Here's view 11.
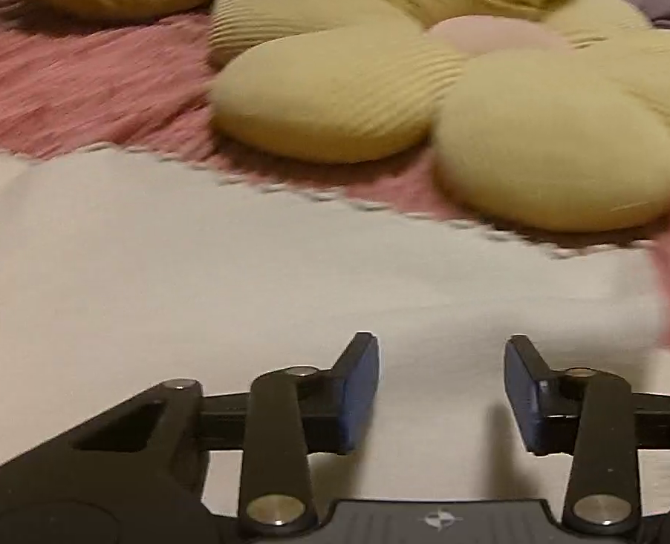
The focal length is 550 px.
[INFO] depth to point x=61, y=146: 36.4 centimetres
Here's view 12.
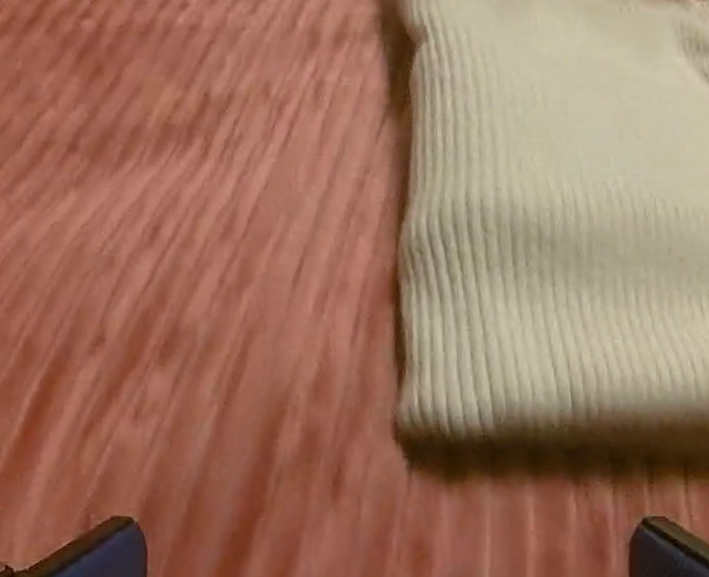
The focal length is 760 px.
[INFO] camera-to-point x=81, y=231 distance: 26.3 centimetres
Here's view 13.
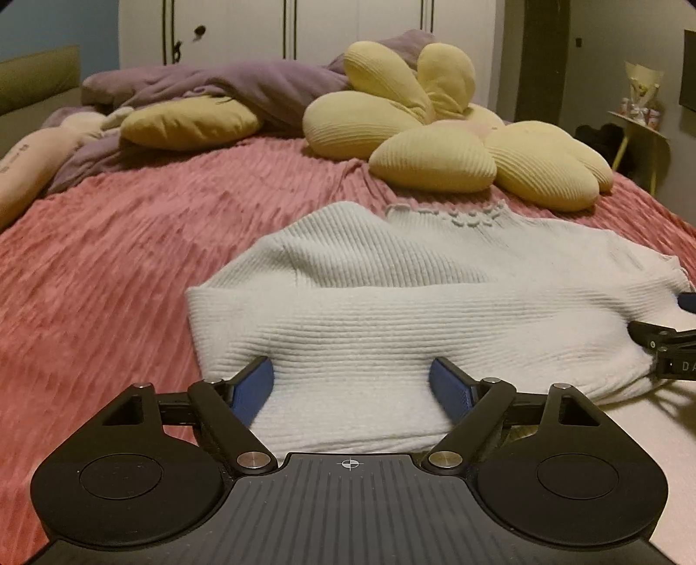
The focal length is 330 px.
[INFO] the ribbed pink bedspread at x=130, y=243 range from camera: 25.7 centimetres
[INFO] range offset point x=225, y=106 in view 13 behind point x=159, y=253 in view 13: 26.7 centimetres
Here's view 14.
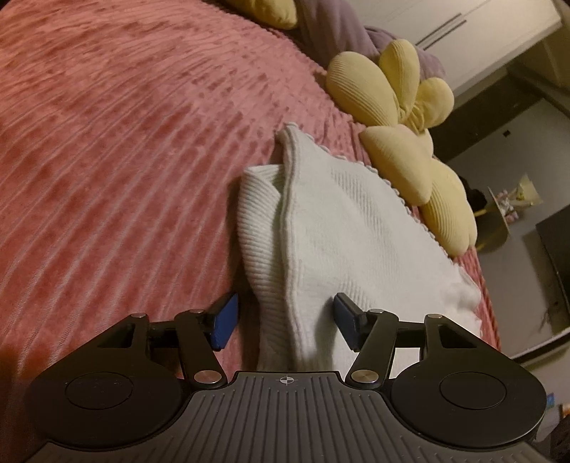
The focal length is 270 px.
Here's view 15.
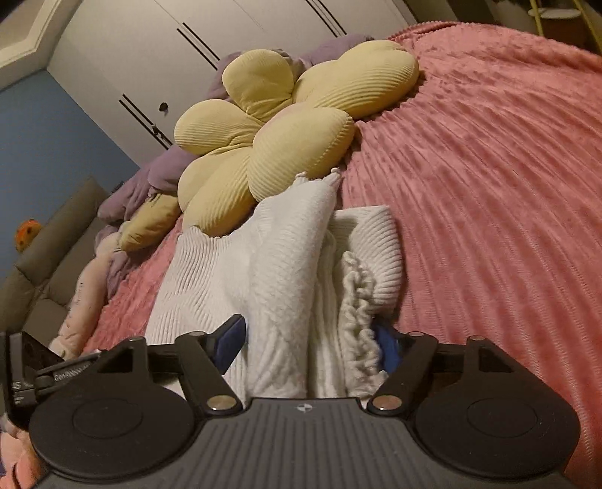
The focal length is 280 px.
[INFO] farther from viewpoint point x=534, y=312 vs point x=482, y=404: Point x=534, y=312
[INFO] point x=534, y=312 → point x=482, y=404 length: 7.1 centimetres
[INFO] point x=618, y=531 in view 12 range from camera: 19.8 centimetres
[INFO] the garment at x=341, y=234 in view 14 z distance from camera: 18.0 centimetres
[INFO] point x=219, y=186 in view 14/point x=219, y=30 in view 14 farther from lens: Point x=219, y=30 in view 14
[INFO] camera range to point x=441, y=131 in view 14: 304.8 centimetres
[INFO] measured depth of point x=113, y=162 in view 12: 29.8 centimetres
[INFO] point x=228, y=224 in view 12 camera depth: 26.4 centimetres
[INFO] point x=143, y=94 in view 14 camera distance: 15.4 centimetres
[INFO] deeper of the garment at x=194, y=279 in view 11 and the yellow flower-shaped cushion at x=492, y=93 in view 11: The yellow flower-shaped cushion
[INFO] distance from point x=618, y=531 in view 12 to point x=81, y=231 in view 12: 20.6 centimetres
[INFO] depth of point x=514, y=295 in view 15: 10.0 centimetres
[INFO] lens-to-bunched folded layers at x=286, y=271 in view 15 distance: 12.1 centimetres
